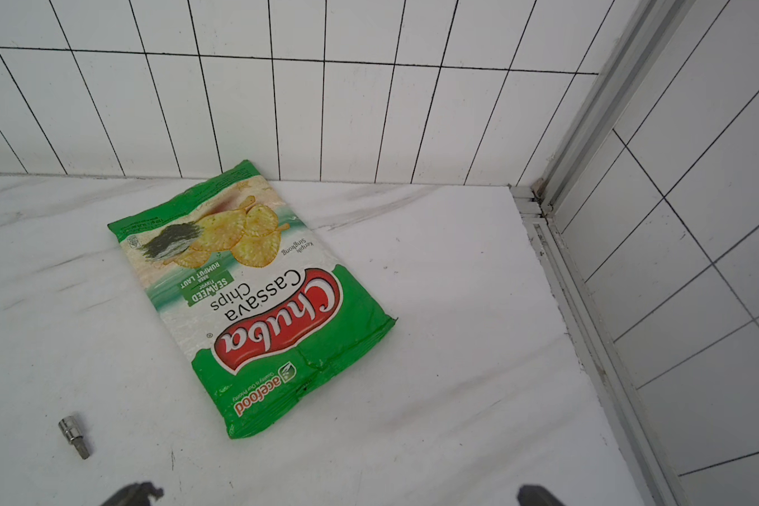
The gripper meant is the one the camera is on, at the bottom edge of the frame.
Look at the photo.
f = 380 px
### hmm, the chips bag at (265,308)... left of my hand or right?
left

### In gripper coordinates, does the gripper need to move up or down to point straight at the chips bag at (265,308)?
down

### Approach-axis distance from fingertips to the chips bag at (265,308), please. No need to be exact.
26 cm

